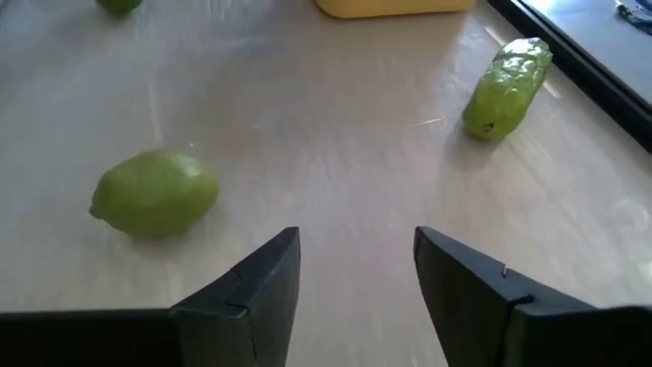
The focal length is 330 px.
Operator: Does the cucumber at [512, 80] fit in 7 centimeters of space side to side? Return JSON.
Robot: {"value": true}
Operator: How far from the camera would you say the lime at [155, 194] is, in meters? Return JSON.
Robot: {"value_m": 0.163}
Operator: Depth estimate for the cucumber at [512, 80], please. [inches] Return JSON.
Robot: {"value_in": 9.3}
